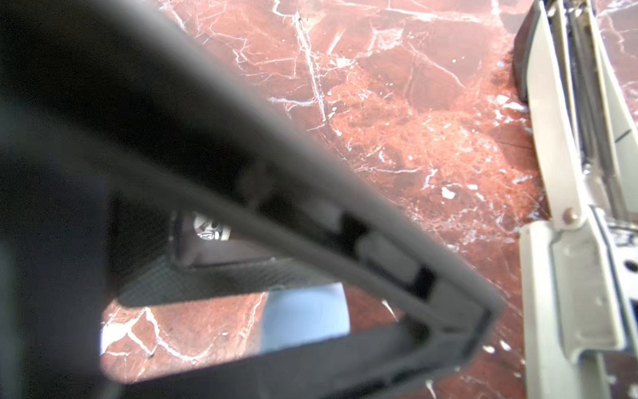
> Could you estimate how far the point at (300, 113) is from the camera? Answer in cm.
Its depth is about 17cm.
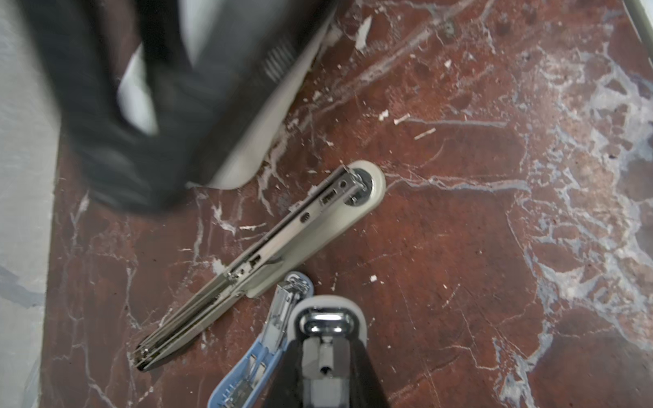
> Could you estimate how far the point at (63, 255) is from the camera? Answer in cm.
Its depth is about 42cm.
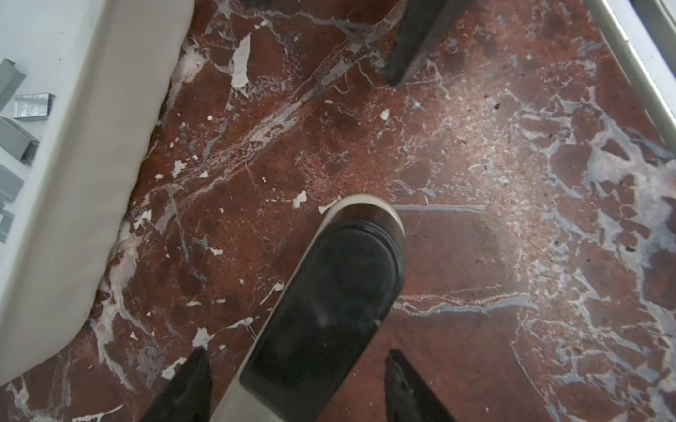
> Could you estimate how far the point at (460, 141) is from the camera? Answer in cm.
Its depth is about 15cm.
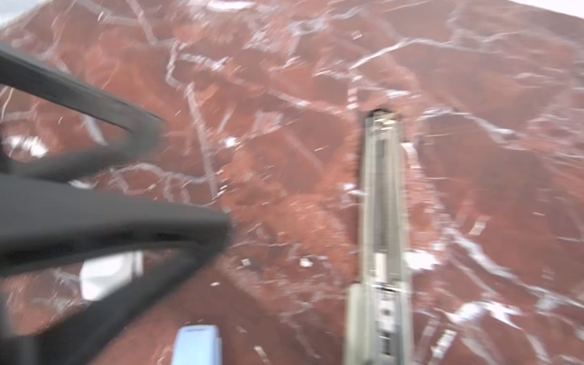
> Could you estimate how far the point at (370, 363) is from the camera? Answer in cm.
Its depth is about 17cm.
